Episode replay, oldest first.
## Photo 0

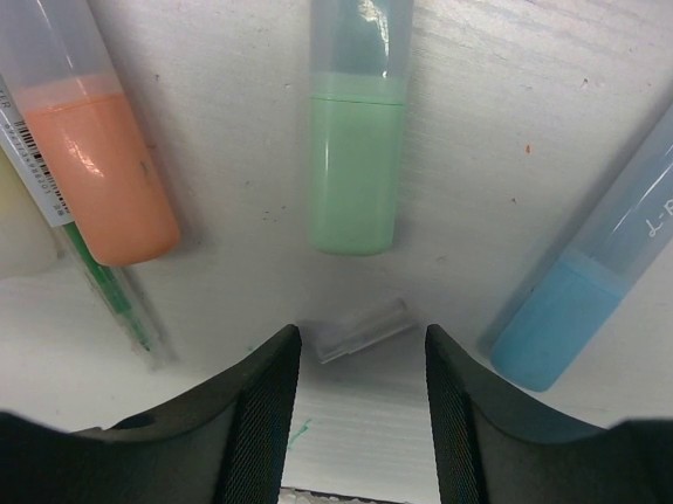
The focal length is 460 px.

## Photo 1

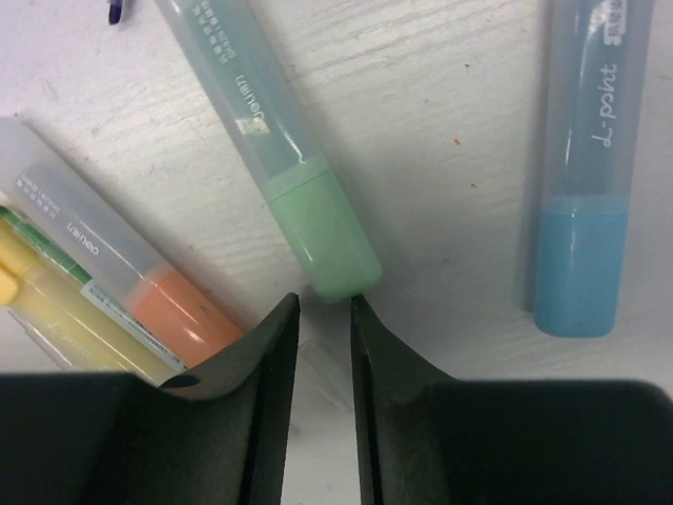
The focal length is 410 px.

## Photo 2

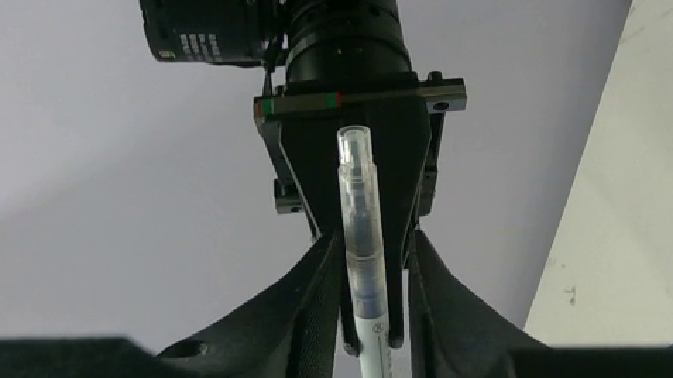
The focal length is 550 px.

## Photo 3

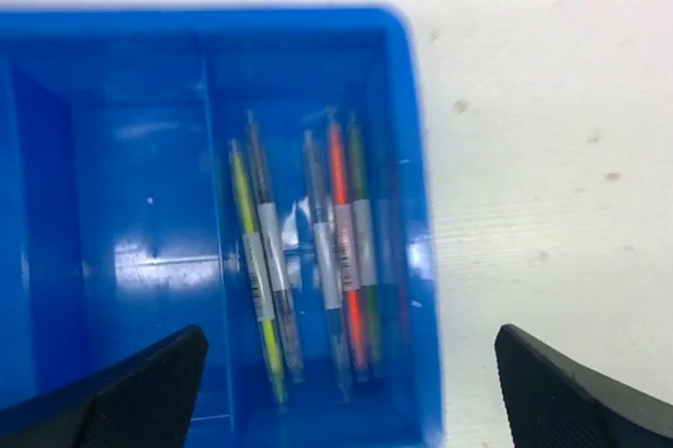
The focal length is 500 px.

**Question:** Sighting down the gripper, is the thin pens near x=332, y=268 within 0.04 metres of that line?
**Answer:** No

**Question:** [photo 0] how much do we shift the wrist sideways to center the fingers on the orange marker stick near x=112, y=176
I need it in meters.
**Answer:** 0.06 metres to the left or so.

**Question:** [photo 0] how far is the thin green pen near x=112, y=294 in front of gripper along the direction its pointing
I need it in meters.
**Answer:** Estimated 0.01 metres.

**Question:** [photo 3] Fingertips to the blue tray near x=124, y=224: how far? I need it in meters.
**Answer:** I estimate 0.18 metres.

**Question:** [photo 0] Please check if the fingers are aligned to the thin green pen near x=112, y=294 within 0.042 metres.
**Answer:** No

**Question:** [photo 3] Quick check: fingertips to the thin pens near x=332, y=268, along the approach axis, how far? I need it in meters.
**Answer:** Something like 0.11 metres.

